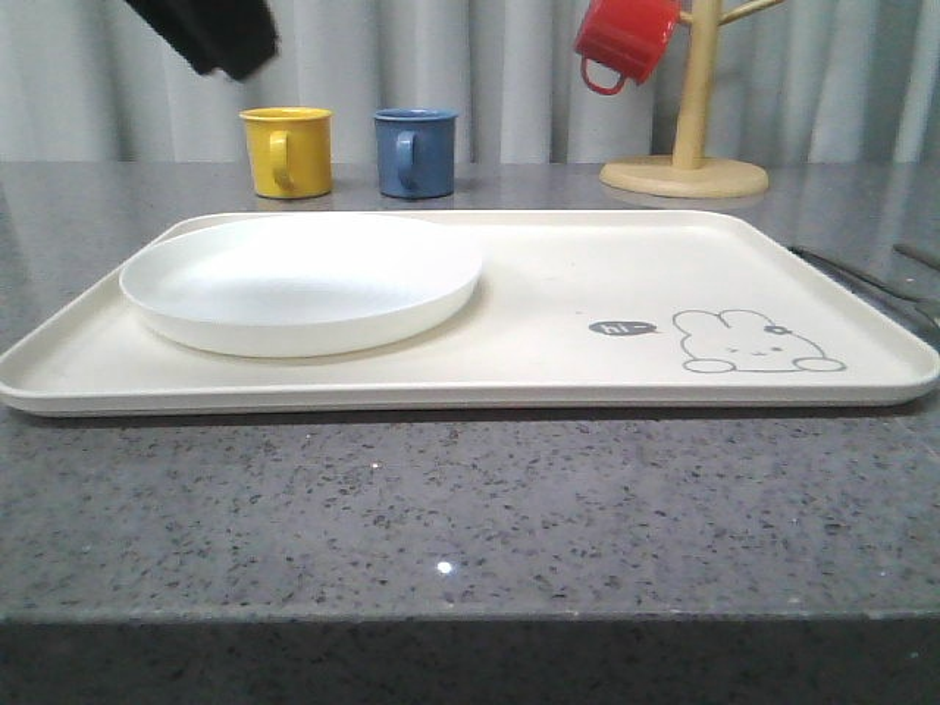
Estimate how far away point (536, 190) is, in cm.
78.3
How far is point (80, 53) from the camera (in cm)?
73.8
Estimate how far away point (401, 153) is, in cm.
57.8
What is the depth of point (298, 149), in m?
0.594
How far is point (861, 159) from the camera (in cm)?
84.7
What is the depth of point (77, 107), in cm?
75.1
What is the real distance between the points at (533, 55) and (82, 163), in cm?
49.1
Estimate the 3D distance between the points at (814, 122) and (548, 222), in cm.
44.3
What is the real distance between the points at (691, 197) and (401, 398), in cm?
43.7
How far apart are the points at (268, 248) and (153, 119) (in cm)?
48.4
